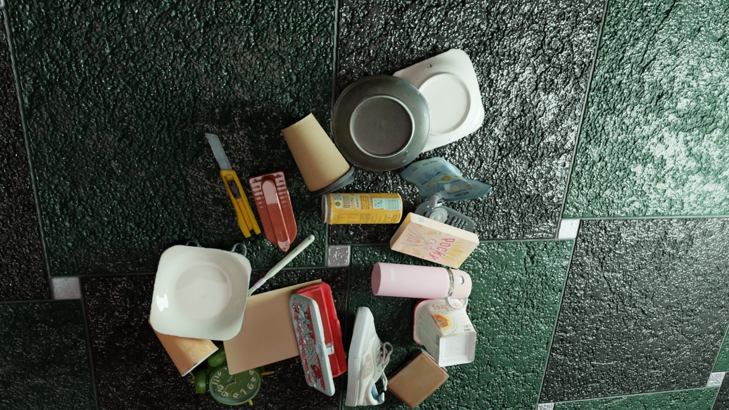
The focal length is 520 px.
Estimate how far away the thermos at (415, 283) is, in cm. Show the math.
Edge pixels: (371, 278), (472, 286)
Real size across the view ≈ 20.4 cm
Size in the image = √((472 - 371)² + (286 - 278)²) = 101 px
Depth = focal length · real size / size in the image = 520 · 20.4 / 101 = 105.0 cm
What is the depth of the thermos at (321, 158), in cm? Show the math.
Edge pixels: (296, 121), (336, 189)
Real size across the view ≈ 13.8 cm
Size in the image = √((336 - 296)² + (189 - 121)²) = 79 px
Depth = focal length · real size / size in the image = 520 · 13.8 / 79 = 90.8 cm
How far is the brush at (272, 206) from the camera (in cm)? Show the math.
Edge pixels: (265, 174), (285, 252)
Real size across the view ≈ 14.4 cm
Size in the image = √((285 - 265)² + (252 - 174)²) = 81 px
Depth = focal length · real size / size in the image = 520 · 14.4 / 81 = 92.4 cm
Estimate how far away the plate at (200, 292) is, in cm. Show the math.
Edge pixels: (154, 285), (247, 299)
Real size across the view ≈ 17.1 cm
Size in the image = √((247 - 154)² + (299 - 285)²) = 94 px
Depth = focal length · real size / size in the image = 520 · 17.1 / 94 = 94.6 cm
